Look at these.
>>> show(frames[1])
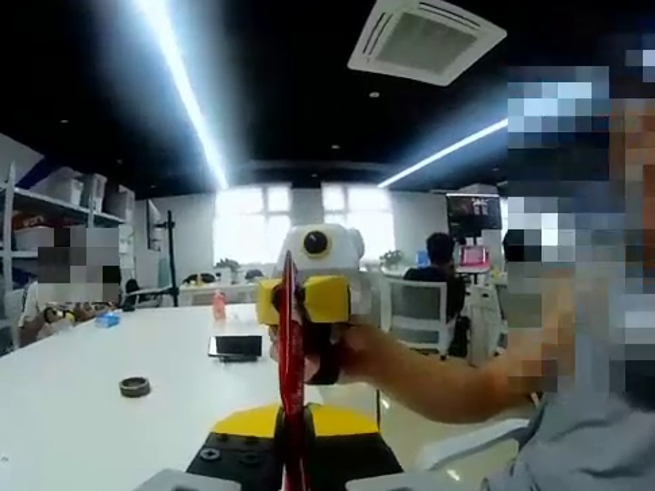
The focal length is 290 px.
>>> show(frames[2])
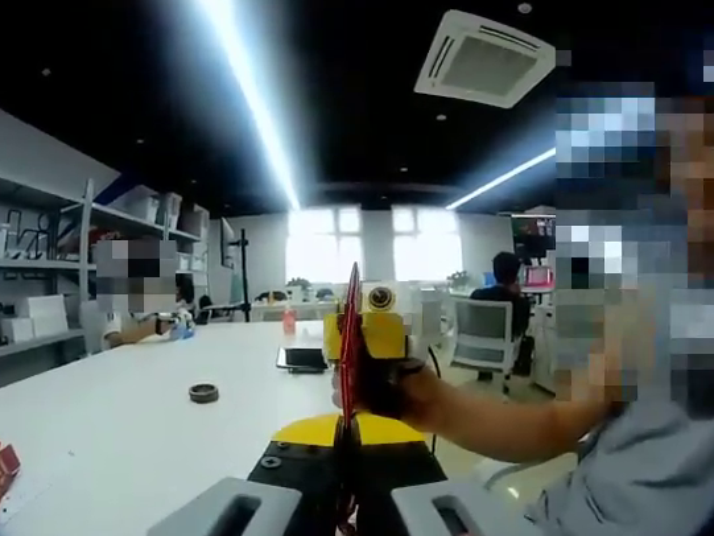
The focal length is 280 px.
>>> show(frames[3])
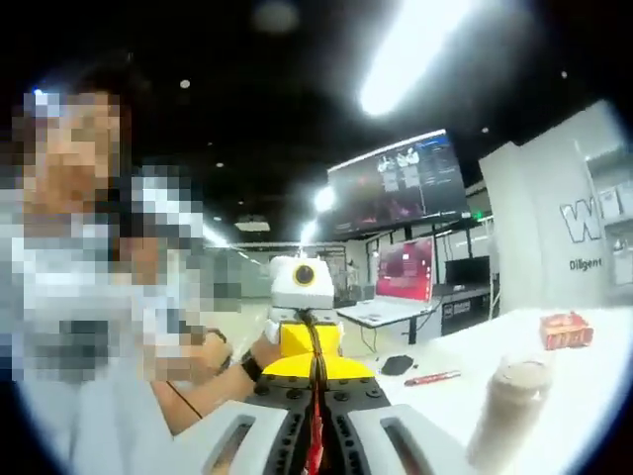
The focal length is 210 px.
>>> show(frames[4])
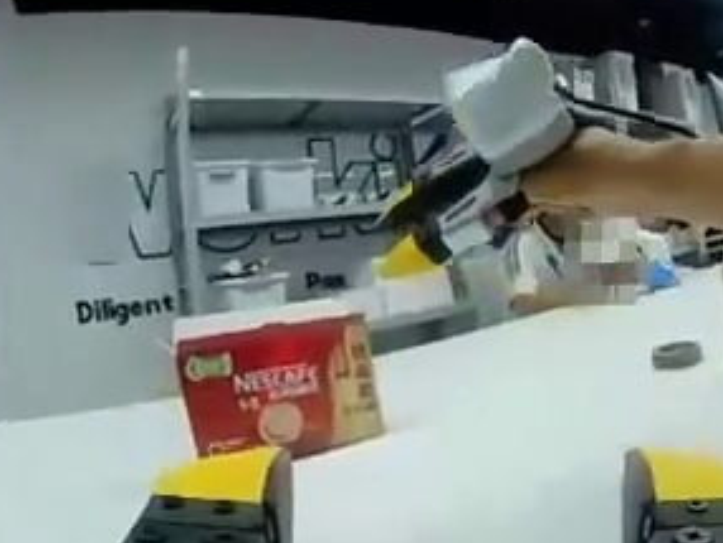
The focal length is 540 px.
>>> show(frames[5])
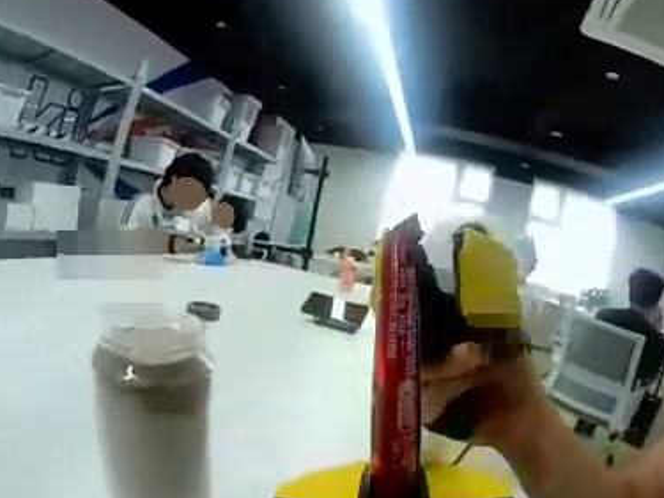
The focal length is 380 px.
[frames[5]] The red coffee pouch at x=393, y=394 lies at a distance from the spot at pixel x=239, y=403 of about 40 cm.
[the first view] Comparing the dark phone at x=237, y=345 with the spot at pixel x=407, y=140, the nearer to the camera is the dark phone at x=237, y=345.
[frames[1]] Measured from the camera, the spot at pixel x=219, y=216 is 508 cm away.
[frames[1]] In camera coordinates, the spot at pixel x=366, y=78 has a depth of 237 cm.
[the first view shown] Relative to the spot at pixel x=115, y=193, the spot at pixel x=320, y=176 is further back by 190 cm.
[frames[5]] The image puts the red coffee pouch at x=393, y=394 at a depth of 9 cm.
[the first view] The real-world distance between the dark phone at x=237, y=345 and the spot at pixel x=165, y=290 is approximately 150 cm.
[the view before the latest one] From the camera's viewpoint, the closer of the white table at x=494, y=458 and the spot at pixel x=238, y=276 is the white table at x=494, y=458.
